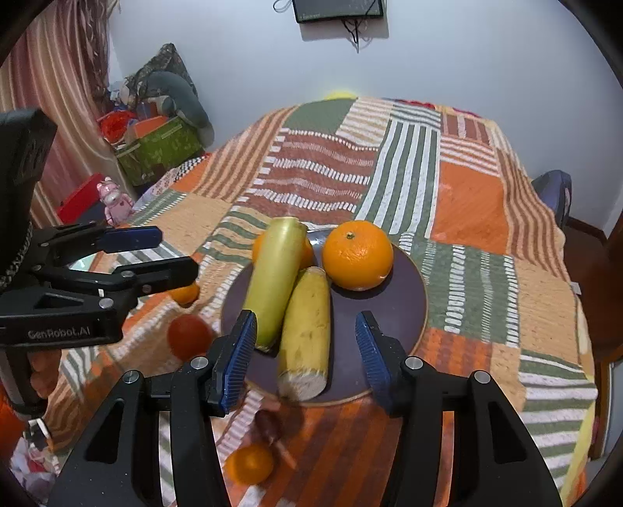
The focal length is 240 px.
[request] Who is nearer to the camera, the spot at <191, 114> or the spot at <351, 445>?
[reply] spot at <351, 445>
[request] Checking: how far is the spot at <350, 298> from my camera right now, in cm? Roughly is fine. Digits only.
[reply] 22
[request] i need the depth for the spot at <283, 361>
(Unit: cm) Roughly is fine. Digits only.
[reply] 15
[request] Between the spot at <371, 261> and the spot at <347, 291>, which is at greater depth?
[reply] spot at <347, 291>
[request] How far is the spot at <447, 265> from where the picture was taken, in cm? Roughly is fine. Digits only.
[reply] 22
